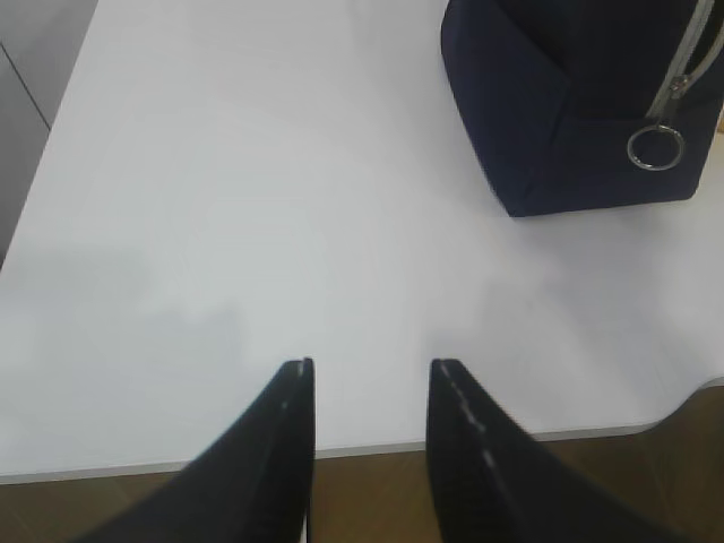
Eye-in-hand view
Question: What depth would a depth sensor at the camera report for pixel (83,371)?
Answer: approximately 337 millimeters

Question: I'm wondering how far pixel (83,371) is from pixel (166,84).
Answer: approximately 273 millimeters

Question: Which is the closer of the two, pixel (166,84) or pixel (343,258)?
Answer: pixel (343,258)

